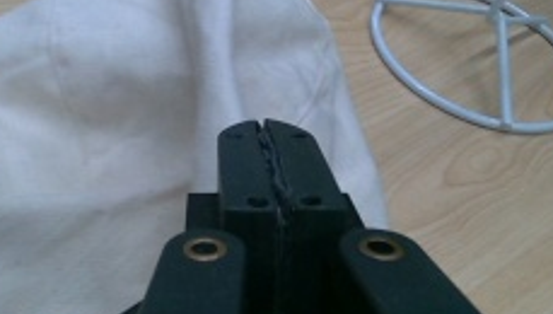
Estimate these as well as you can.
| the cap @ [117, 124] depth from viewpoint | 17.6 cm |
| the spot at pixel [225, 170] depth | 9.1 cm |
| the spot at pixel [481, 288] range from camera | 23.5 cm |
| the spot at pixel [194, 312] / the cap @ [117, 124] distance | 12.7 cm |
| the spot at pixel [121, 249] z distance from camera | 17.1 cm |
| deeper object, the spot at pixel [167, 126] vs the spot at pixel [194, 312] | the spot at pixel [167, 126] |
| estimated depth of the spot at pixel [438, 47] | 33.8 cm |
